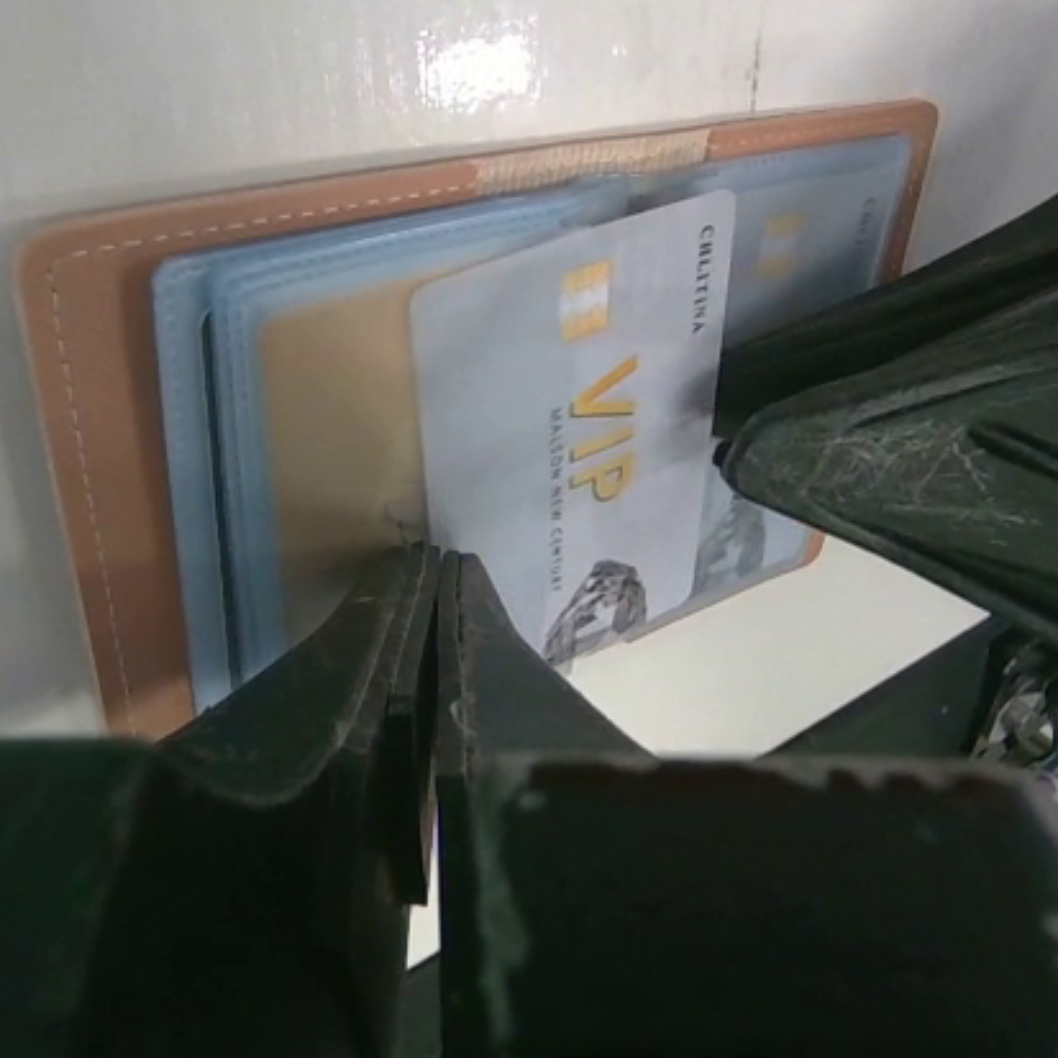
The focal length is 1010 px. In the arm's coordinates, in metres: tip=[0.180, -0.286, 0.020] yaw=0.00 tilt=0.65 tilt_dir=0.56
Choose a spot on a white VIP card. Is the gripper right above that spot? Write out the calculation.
White VIP card: pixel (564, 354)
Going straight down, the gripper lands at: (398, 519)
Gap right in the picture ≈ 0.026 m
Gap up in the picture ≈ 0.026 m
Picture right, in the arm's axes = (cos(yaw), sin(yaw)) = (cos(0.00), sin(0.00)) = (1.000, 0.000)
Picture up, in the arm's axes = (-sin(yaw), cos(yaw)) = (0.000, 1.000)
Move = gap right * picture right + gap up * picture up = 0.026 * (1.000, 0.000) + 0.026 * (0.000, 1.000) = (0.026, 0.026) m
Target = tip + move = (0.180, -0.286) + (0.026, 0.026) = (0.206, -0.260) m
Length of the move = sqrt(0.026^2 + 0.026^2) = 0.037 m
Lined up (within 0.02 m)? 0.037 >= 0.02, so no
